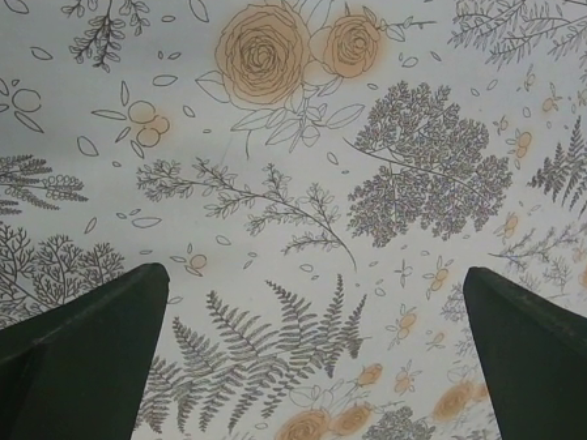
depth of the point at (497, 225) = 32.4 centimetres.
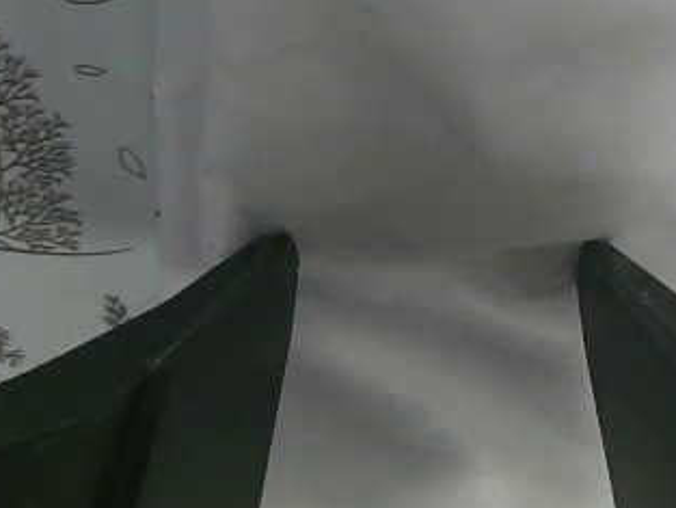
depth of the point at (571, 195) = 14.1 centimetres.
